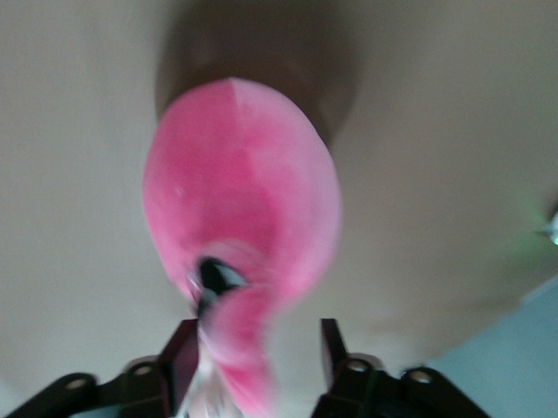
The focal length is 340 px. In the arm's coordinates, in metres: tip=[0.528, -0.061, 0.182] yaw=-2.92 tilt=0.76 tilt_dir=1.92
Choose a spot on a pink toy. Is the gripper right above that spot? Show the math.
Pink toy: pixel (241, 189)
Spot straight below the gripper: (251, 253)
Error right in the image ≈ -0.002 m
Error up in the image ≈ 0.019 m
Image right, in the arm's axes = (cos(yaw), sin(yaw)) = (cos(-2.92), sin(-2.92)) = (-0.976, -0.220)
Image up, in the arm's axes = (-sin(yaw), cos(yaw)) = (0.220, -0.976)
Move = error right × image right + error up × image up = -0.002 × (-0.976, -0.220) + 0.019 × (0.220, -0.976) = (0.006, -0.018) m
Goal = tip + move = (0.528, -0.061) + (0.006, -0.018) = (0.534, -0.079) m
Distance to move = √(0.006² + (-0.018)²) = 0.019 m
Lined up (within 0.02 m)? 0.019 < 0.02, so yes
